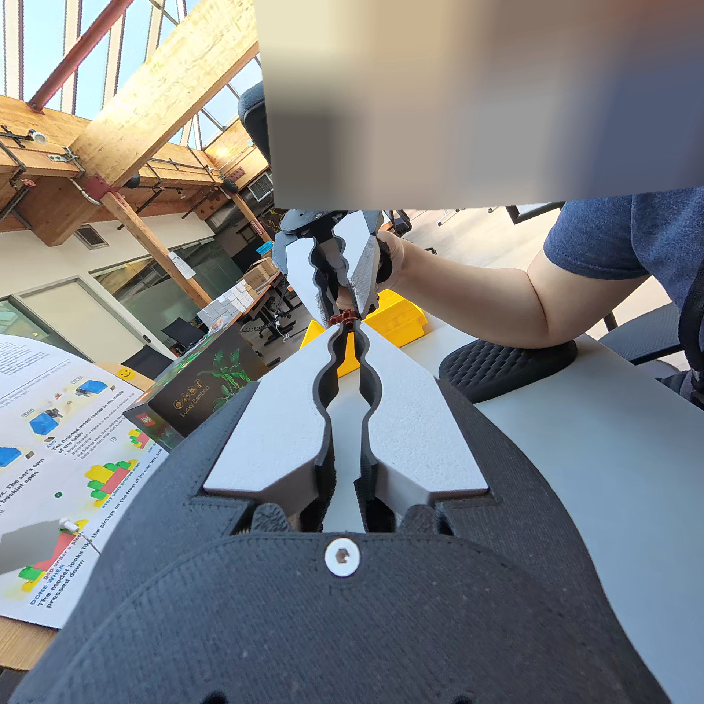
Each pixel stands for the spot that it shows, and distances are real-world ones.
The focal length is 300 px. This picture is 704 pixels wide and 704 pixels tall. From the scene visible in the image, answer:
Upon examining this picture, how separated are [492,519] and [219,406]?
43.8 centimetres

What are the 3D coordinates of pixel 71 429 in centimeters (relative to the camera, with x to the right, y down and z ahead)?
(-37.6, 10.3, 39.6)

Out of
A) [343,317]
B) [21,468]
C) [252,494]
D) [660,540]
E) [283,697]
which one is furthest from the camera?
[21,468]

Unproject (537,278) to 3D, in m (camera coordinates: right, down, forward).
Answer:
(0.233, -0.092, 0.370)

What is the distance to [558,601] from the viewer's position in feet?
0.158

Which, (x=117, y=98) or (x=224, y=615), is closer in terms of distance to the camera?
(x=224, y=615)

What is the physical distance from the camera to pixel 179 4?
15.621 ft

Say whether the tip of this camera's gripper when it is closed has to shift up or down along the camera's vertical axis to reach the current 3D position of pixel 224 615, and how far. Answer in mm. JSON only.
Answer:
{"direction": "down", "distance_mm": 54}

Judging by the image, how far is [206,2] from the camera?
3105 mm

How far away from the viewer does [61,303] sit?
413.6 cm

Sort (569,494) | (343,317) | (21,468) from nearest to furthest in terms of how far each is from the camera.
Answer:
1. (343,317)
2. (569,494)
3. (21,468)

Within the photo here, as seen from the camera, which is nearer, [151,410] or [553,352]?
[151,410]

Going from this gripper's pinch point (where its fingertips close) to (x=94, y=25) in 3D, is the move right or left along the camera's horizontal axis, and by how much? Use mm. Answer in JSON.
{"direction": "left", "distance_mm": 2791}

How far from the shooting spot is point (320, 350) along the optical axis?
0.110 m

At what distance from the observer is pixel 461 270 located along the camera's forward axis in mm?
354

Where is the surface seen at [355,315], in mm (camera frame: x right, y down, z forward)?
(2, -21, 167)

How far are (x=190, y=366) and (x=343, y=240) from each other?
31.8 centimetres

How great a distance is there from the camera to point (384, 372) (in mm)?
99

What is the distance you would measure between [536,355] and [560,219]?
6.70 inches

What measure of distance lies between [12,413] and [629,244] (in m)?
0.719

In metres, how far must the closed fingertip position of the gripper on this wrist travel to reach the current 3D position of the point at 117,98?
5.257

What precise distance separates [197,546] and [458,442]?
6.1 cm

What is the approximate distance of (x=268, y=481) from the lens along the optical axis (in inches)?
2.60

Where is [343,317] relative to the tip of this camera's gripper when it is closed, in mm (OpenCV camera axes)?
(-4, -5, 9)

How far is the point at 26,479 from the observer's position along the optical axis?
0.337 metres

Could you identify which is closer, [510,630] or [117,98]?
[510,630]

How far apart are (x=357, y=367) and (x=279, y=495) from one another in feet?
2.077
